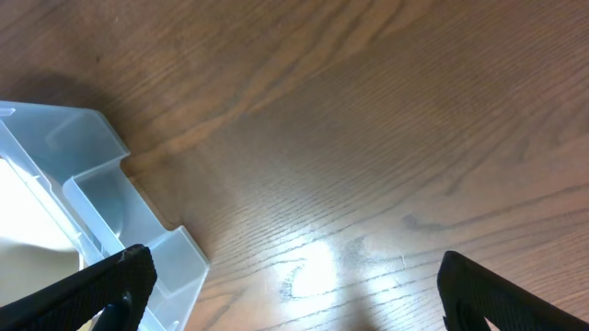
Input: what is distance of the spot at pixel (323,141) to the camera
Output: ~12.5 inches
Input: Is the spot at pixel (56,151) nearer to the camera than the spot at pixel (40,40), or the other way round?
Output: the spot at pixel (56,151)
Input: What depth does the camera see the spot at pixel (80,119) at?
Output: ~12.4 inches
Input: Distance, the spot at pixel (490,256) to the spot at pixel (40,40)?
Output: ~21.6 inches
Input: Depth of the spot at pixel (490,256) from the viewer?
Output: ~12.8 inches
Input: Depth reading at the spot at pixel (248,125)?
Output: ~12.7 inches
Input: Could you tell me how far apart the spot at pixel (190,291) and the spot at pixel (323,141) really are?
Output: ~8.5 inches
Input: Camera-to-spot at pixel (190,291) range?
Output: ~12.7 inches
